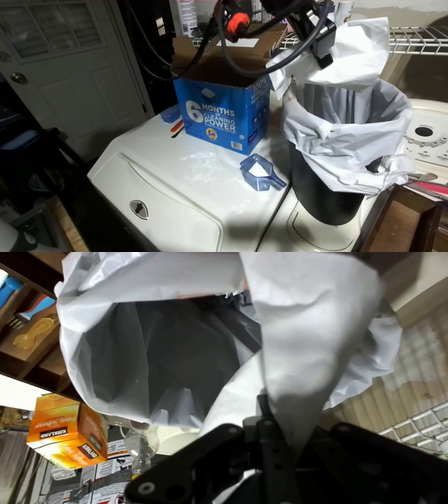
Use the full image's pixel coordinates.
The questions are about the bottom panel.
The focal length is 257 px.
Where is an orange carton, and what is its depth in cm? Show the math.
Location: (57, 426)
Edge pixels: (31, 420), (107, 447)
Size in the image = √((107 − 31)² + (447 − 420)²) = 81 px
Actual size ≈ 19.0 cm
Depth = focal length × actual size / size in the image = 257 × 19.0 / 81 = 60.3 cm
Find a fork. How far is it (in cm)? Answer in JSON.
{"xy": [42, 306], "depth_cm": 41.5}
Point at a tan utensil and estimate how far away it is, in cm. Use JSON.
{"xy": [36, 329], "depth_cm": 45.9}
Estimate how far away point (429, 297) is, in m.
0.62
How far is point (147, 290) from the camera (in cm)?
14.4
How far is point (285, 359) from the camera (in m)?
0.15
